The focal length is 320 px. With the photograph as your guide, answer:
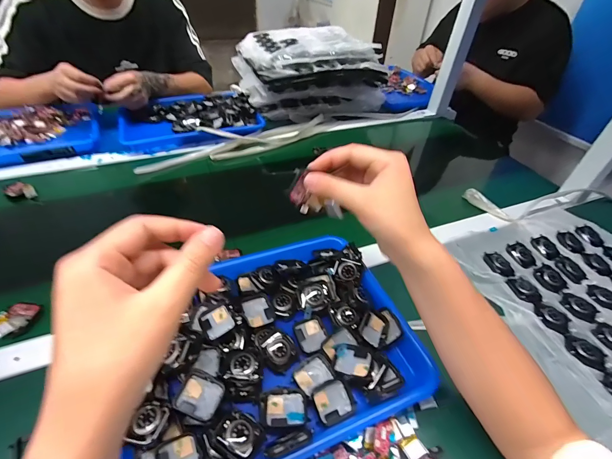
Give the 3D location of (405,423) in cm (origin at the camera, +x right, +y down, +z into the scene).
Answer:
(10.3, 20.1, 33.0)

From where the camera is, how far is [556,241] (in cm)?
52.3

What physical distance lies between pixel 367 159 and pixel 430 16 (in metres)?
1.65

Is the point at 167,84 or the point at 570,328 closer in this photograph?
the point at 570,328

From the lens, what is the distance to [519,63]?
1045 mm

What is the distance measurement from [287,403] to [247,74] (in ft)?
2.89

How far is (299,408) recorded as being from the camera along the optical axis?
31.7 cm

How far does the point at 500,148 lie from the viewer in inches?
41.51

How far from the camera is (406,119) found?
2.895ft

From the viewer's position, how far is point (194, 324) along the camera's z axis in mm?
364

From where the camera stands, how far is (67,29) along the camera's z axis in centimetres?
86.5

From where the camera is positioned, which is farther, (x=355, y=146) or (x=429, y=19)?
(x=429, y=19)

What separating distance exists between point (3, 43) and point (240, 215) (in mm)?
757

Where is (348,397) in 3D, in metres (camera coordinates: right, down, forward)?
(0.045, 0.176, 0.335)

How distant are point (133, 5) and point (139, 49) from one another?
0.11 metres

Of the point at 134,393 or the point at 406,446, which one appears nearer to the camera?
the point at 134,393

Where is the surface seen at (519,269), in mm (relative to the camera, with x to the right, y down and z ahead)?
(324, 61, 484)

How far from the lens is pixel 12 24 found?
804mm

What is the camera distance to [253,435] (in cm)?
29.2

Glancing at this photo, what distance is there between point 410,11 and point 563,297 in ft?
5.04

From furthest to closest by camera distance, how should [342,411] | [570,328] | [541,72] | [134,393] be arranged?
[541,72]
[570,328]
[342,411]
[134,393]

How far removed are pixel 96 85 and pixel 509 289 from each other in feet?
3.01

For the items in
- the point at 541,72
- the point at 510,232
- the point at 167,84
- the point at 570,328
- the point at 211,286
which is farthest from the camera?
the point at 541,72
